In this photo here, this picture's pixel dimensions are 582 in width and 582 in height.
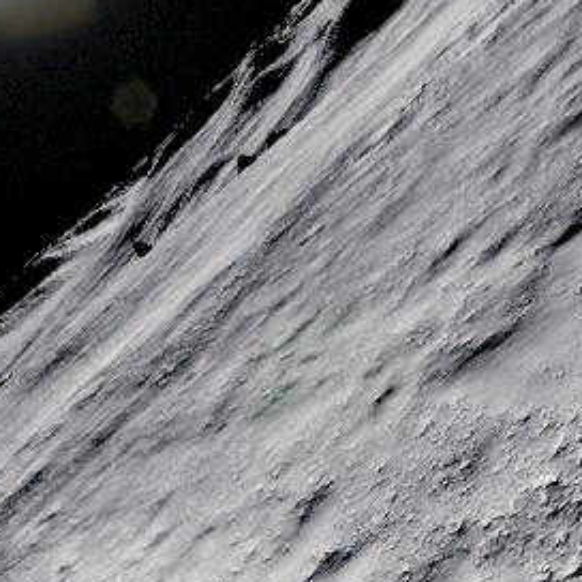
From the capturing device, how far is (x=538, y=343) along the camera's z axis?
6.70m

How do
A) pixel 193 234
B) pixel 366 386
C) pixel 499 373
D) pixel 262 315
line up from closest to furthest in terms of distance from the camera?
pixel 499 373 < pixel 366 386 < pixel 262 315 < pixel 193 234

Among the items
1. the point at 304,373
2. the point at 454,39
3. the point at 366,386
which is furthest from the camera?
the point at 454,39

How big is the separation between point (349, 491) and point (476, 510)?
1713 millimetres

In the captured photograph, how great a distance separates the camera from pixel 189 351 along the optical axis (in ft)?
57.0

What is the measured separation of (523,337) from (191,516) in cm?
515

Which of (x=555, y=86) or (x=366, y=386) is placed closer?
(x=366, y=386)

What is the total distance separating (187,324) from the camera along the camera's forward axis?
2030 centimetres

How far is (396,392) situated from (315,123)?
26.9 meters

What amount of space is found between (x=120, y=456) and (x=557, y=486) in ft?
35.9

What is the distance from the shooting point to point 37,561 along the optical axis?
43.4 feet

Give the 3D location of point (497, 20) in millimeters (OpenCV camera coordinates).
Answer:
(5229, -7010, 17672)

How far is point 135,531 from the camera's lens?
10866 mm

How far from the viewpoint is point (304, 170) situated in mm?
24632

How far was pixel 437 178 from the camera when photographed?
40.4 ft

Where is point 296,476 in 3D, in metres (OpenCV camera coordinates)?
(-0.02, 2.00, 8.35)

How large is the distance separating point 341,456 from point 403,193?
6602 millimetres

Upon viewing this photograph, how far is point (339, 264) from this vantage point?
13143mm

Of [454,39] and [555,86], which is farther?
[454,39]

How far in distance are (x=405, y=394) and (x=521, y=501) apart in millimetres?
2364

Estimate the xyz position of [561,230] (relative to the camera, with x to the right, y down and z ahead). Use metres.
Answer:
(2.82, -0.73, 7.89)

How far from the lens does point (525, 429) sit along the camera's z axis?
6.04m

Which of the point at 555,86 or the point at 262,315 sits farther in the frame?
the point at 262,315
